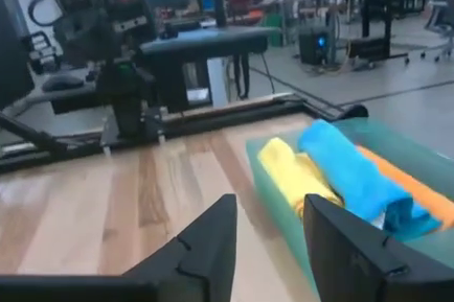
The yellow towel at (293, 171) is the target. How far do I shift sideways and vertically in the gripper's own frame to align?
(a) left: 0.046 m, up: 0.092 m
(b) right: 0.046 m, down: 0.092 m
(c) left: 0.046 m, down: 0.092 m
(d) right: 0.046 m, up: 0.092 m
b

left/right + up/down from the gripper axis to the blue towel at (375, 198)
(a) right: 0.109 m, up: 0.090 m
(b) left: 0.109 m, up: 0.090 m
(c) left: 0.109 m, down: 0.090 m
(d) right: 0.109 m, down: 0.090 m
d

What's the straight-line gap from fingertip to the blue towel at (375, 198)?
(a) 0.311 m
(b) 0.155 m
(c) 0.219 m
c

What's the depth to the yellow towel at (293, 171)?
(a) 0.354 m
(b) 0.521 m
a

